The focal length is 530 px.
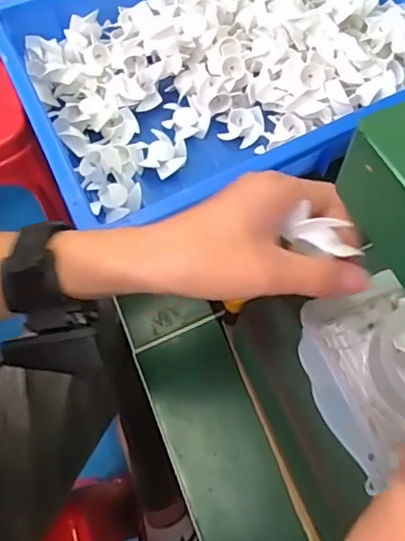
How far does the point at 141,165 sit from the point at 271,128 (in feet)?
0.410

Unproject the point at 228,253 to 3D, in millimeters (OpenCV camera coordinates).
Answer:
(14, -10, 288)

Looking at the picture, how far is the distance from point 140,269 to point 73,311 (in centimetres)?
6.3

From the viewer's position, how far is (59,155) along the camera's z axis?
0.406m

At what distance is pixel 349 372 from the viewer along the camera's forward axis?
0.351m

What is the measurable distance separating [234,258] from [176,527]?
1.932 ft

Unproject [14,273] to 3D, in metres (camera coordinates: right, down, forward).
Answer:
(-0.103, 0.000, 0.300)

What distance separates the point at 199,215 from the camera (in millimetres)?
304

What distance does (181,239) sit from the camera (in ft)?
0.973

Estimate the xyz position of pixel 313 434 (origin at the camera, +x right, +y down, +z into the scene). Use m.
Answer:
(0.068, 0.095, 0.361)

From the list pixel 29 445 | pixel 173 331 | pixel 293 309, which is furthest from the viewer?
pixel 29 445

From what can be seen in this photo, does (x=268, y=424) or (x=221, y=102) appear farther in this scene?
(x=221, y=102)

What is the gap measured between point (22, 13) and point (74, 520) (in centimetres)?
55.8

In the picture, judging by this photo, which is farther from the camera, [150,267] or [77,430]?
[77,430]

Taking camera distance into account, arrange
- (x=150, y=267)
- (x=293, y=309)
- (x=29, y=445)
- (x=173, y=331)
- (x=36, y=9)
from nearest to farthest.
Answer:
(x=150, y=267)
(x=293, y=309)
(x=173, y=331)
(x=36, y=9)
(x=29, y=445)

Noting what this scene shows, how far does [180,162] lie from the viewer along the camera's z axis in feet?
1.546

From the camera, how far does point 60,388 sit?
58.8cm

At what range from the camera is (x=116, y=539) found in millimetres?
764

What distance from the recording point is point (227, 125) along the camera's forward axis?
49.6 centimetres

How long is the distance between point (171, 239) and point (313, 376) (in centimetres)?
13.2

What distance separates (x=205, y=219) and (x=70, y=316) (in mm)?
103

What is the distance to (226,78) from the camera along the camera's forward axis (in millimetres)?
488
